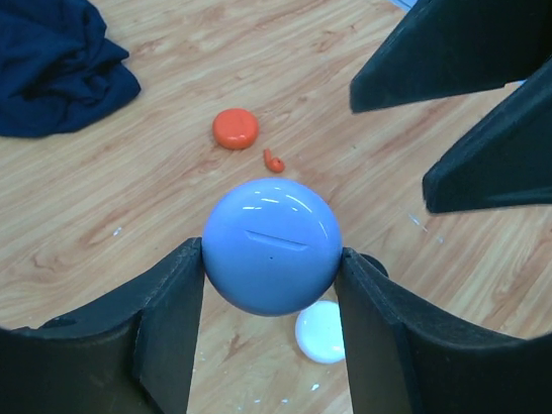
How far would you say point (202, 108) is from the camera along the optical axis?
448 millimetres

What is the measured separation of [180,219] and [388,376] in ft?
1.03

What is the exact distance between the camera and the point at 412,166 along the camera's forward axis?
1.434 feet

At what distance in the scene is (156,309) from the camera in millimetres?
88

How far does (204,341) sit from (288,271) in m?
0.22

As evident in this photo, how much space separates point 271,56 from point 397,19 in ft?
0.71

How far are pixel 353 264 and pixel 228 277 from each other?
41mm

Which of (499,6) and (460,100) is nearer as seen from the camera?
(499,6)

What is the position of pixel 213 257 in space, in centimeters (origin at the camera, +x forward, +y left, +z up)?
(13.1, 2.1, -1.7)

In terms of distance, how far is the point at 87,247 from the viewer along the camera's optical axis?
1.143ft

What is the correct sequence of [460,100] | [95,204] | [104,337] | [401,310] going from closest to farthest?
[104,337], [401,310], [95,204], [460,100]

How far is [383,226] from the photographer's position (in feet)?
1.29

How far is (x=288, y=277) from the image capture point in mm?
131

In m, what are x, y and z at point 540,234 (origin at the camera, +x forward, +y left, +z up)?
(0.407, -0.274, -0.029)

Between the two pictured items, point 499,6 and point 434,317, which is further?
point 499,6

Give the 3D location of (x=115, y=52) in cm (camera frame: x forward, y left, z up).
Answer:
(44.3, 18.2, 17.6)

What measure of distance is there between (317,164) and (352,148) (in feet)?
0.15

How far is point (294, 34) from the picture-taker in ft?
1.76

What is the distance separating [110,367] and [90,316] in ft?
0.06

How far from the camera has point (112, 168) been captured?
0.39m

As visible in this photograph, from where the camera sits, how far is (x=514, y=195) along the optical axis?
0.10 metres

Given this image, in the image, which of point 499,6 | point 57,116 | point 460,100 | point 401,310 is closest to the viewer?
point 401,310

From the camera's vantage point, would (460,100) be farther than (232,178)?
Yes
